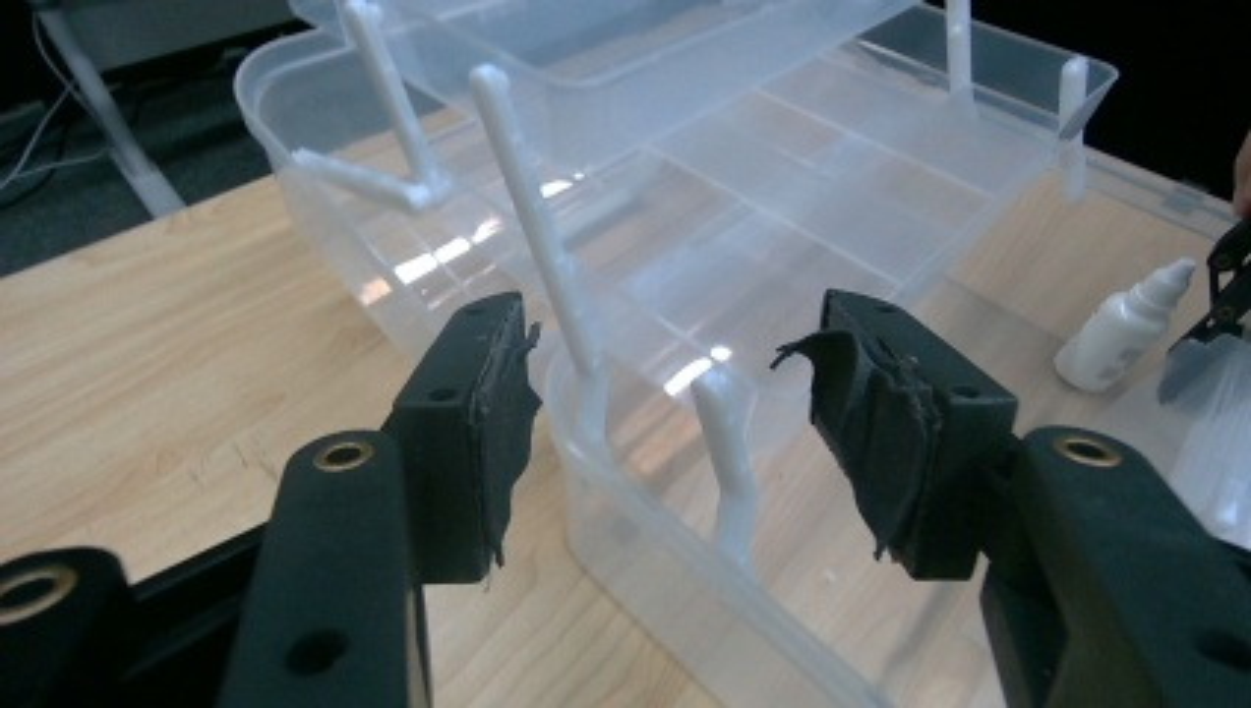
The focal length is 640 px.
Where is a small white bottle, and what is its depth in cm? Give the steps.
Position in the image: (1122, 314)
Opposite edges: (1068, 383), (1191, 260)
Size in pixels = sqrt((1191 - 1068)^2 + (383 - 260)^2) = 174 px
Physical size: about 8.6 cm
Depth = focal length * physical size / size in pixels = 640 * 8.6 / 174 = 31.6 cm
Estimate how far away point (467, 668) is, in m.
0.250
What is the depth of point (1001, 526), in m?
0.074
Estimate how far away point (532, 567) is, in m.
0.277
